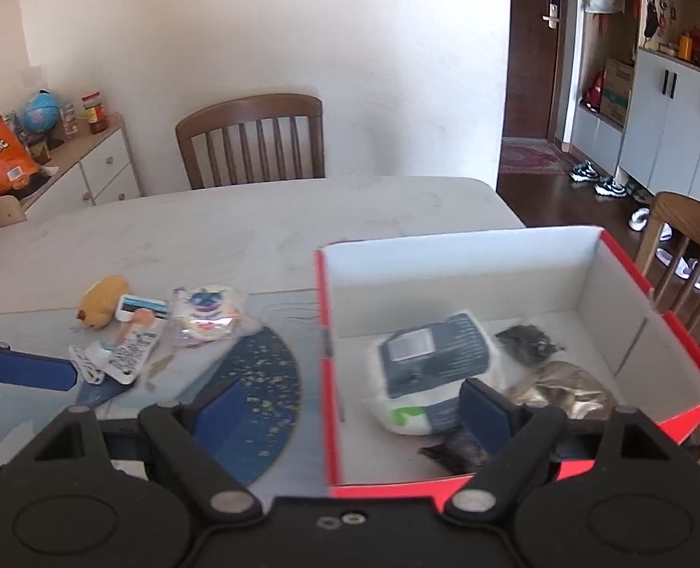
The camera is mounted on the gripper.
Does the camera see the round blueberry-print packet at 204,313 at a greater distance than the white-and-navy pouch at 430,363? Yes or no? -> yes
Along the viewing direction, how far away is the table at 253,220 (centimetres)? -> 60.3 cm
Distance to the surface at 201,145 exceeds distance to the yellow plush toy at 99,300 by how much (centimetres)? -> 75.9 cm
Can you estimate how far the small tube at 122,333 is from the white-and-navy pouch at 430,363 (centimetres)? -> 33.3 cm
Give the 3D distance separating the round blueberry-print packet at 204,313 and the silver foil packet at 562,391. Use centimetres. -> 33.3 cm
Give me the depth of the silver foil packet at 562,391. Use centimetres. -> 28.2 cm
